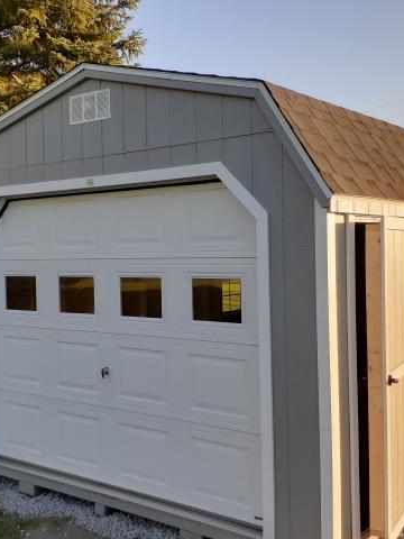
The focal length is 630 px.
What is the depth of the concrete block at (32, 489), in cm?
544.9
